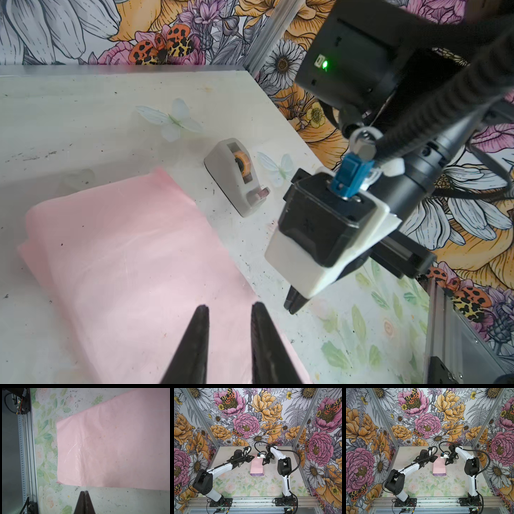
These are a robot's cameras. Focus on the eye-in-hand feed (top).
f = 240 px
Prompt: What would the small grey tape dispenser at [240, 177] measure tip to tip, in millimetres?
Response: 115 millimeters, roughly.

Prompt: What's the grasp width for the small grey tape dispenser at [240, 177], in millimetres?
Response: My estimate is 64 millimeters.

Prompt: Which of the small grey tape dispenser at [240, 177] and the pink paper at [136, 258] is at the greater distance from the camera?
Response: The more distant is the small grey tape dispenser.

